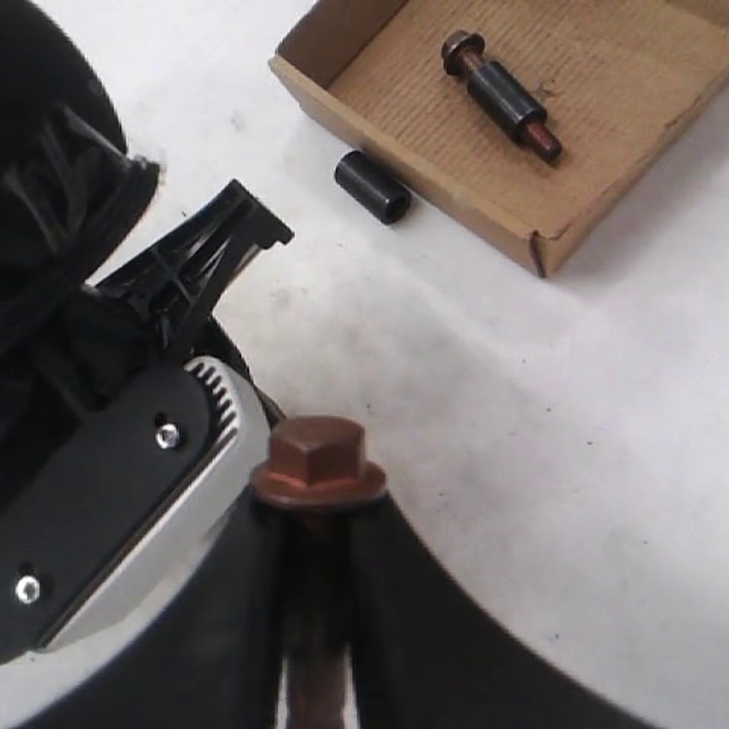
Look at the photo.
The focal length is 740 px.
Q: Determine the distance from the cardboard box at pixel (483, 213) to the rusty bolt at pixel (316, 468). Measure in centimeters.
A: 19.0 centimeters
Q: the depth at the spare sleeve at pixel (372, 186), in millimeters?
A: 322 millimeters
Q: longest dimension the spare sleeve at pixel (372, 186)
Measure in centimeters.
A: 3.8 centimeters
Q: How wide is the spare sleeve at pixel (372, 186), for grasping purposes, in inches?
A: 0.7 inches
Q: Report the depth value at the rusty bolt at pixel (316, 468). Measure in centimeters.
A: 10.4 centimeters
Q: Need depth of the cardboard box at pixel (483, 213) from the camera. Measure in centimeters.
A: 27.3 centimeters
